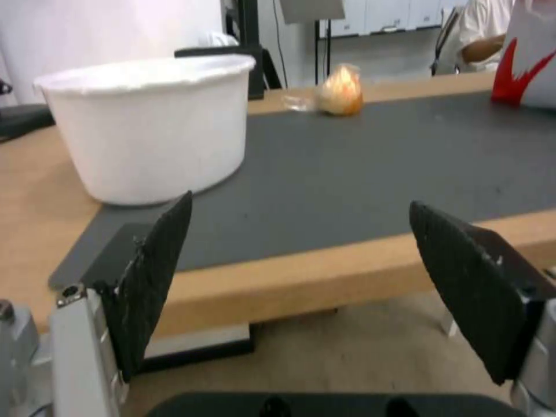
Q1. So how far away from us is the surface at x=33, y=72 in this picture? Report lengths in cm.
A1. Estimated at 71.1cm.

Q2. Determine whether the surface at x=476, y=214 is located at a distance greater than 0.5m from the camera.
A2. No.

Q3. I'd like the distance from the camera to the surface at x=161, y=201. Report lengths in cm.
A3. It's about 27.5cm away.

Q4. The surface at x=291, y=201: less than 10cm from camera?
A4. No.

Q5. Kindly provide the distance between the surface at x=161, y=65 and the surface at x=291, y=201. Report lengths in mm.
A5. My estimate is 280mm.

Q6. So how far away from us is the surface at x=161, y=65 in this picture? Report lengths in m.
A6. It's about 0.417m away.

